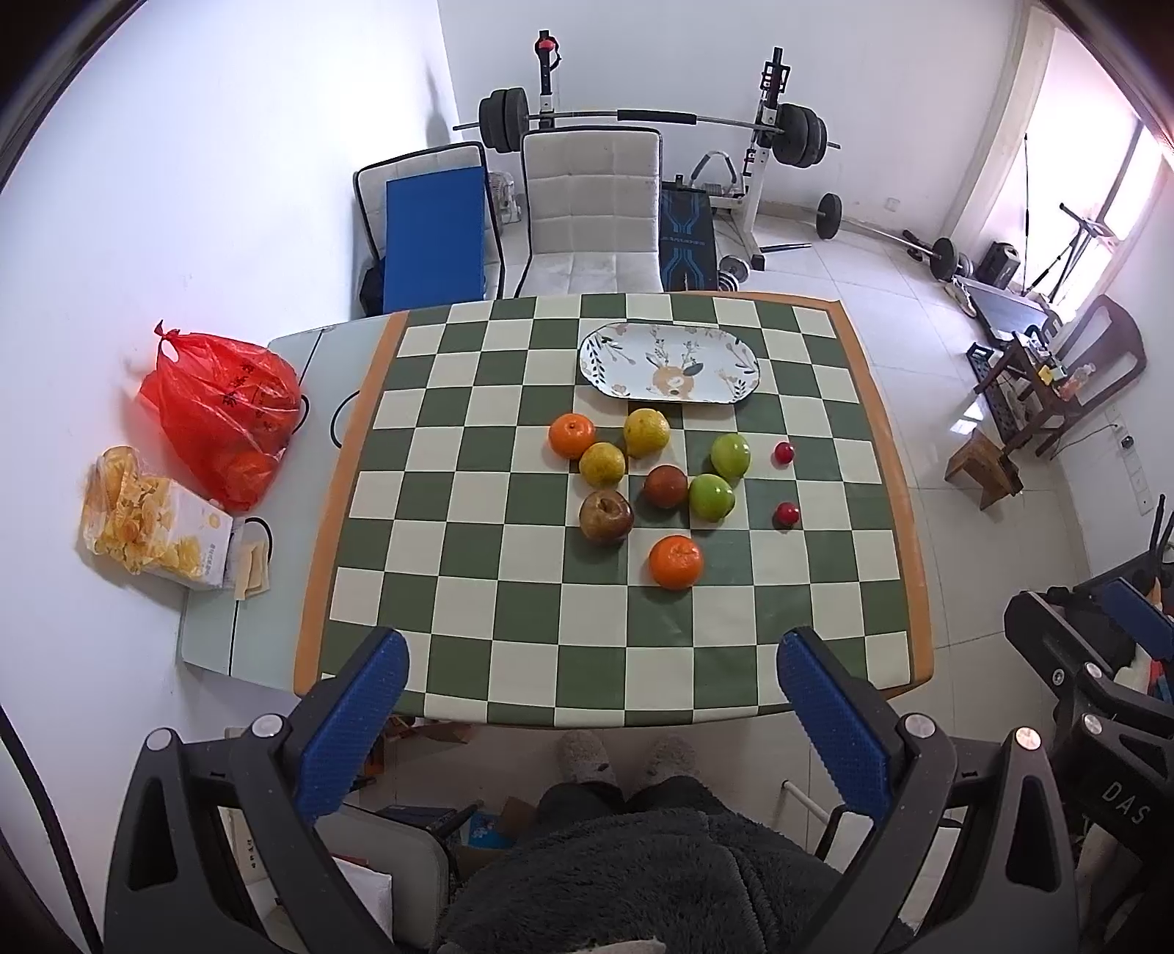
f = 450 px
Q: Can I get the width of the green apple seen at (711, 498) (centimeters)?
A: 5.6 centimeters, roughly.
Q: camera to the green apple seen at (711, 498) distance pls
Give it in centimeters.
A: 53.0 centimeters from the camera.
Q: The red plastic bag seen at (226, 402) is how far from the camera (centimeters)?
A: Approximately 49.3 centimeters.
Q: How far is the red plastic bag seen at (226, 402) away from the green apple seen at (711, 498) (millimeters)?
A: Best guess: 699 millimeters.
